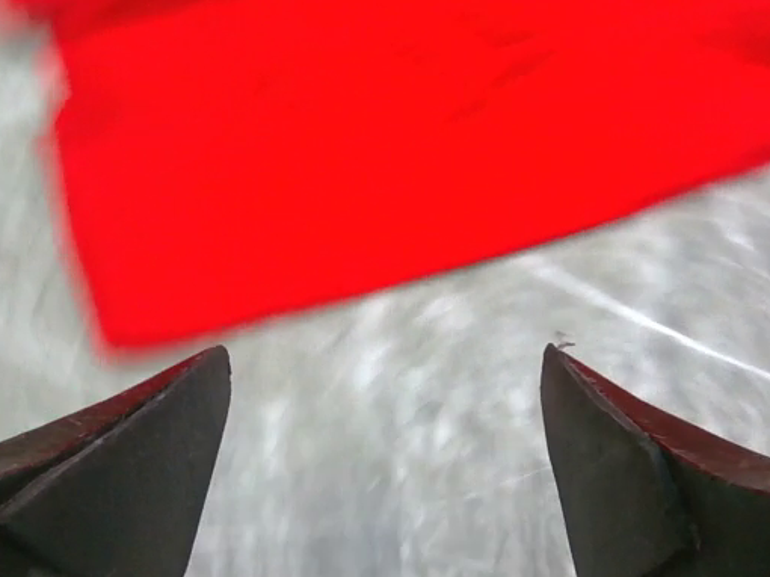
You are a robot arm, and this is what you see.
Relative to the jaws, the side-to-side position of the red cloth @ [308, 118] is 3.7 cm left.
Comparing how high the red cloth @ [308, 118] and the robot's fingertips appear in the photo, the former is higher.
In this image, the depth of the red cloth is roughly 26.1 cm.
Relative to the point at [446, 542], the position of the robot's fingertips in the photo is higher.
